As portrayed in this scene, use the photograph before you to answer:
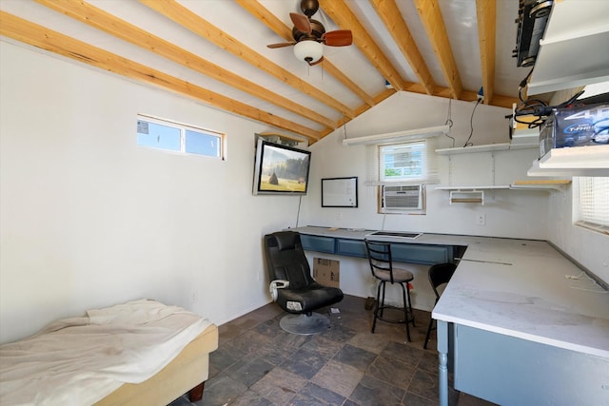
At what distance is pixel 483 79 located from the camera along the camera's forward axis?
2350 millimetres

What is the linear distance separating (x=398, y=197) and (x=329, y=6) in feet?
7.95

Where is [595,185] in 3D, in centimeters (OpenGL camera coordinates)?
(186, 11, -171)

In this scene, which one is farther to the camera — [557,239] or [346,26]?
[557,239]

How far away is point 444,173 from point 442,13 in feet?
6.03

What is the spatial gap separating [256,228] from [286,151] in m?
1.10

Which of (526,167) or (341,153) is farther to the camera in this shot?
(341,153)

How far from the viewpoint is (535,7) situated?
84 cm

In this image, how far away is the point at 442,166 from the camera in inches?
128

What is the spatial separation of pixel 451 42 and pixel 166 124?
8.51 feet

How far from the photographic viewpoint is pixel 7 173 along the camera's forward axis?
1.67 m

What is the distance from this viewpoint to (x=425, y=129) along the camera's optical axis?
9.79 ft

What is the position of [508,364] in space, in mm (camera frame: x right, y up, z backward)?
(853, -676, -1121)

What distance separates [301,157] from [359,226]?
131 centimetres

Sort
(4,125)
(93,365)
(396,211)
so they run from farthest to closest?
(396,211), (4,125), (93,365)

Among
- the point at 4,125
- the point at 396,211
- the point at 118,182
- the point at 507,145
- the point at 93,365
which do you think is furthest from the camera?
the point at 396,211

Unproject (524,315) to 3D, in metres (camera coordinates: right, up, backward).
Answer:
(0.97, -0.49, -1.18)

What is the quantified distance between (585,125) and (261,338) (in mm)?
2794

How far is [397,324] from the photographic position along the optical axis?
2.96 metres

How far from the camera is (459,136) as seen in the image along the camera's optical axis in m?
3.15

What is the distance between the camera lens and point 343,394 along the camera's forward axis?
75.6 inches

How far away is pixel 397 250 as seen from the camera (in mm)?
2971

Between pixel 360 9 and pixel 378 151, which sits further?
pixel 378 151
